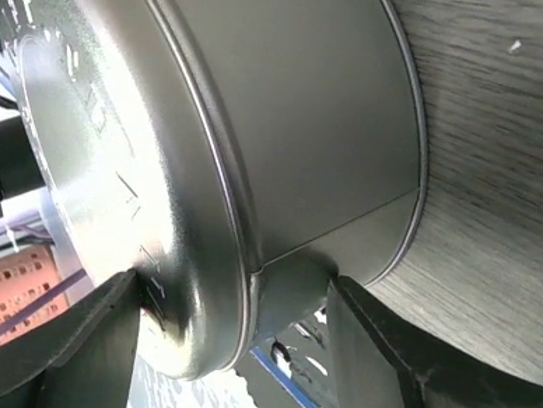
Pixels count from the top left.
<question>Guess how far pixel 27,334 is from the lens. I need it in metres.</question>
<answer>0.095 metres</answer>
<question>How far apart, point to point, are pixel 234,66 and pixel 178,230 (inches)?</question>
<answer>1.4 inches</answer>
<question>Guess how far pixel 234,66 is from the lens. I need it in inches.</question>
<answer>4.4 inches</answer>
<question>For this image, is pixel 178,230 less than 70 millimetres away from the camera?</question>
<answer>No</answer>
